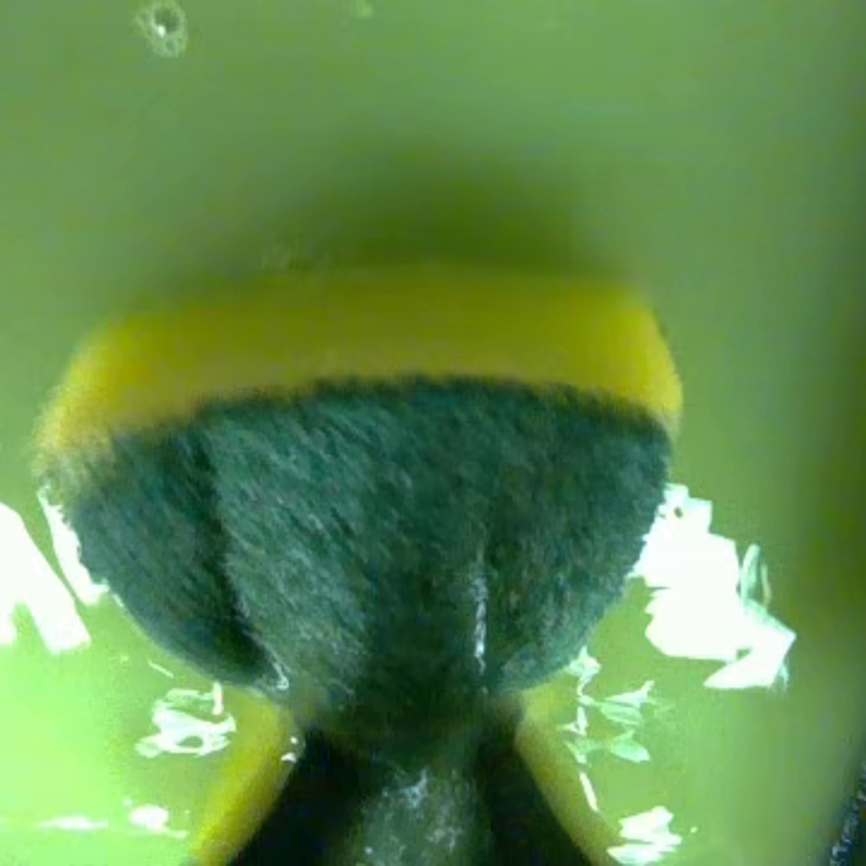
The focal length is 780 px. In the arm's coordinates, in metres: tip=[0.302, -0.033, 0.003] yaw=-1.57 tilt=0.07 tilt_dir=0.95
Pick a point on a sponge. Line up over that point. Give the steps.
Sponge: at (354, 453)
Spot straight below the gripper: (416, 654)
Offset right in the image ≈ -0.005 m
Offset up in the image ≈ 0.038 m
Image right, in the arm's axes = (cos(yaw), sin(yaw)) = (cos(-1.57), sin(-1.57)) = (0.001, -1.000)
Image up, in the arm's axes = (-sin(yaw), cos(yaw)) = (1.000, 0.001)
Move = offset right × image right + offset up × image up = -0.005 × (0.001, -1.000) + 0.038 × (1.000, 0.001) = (0.038, 0.005) m
Target = tip + move = (0.302, -0.033) + (0.038, 0.005) = (0.340, -0.028) m
Length of the move = √(0.038² + 0.005²) = 0.038 m
Already lined up (within 0.02 m)? 0.038 ≥ 0.02, so no
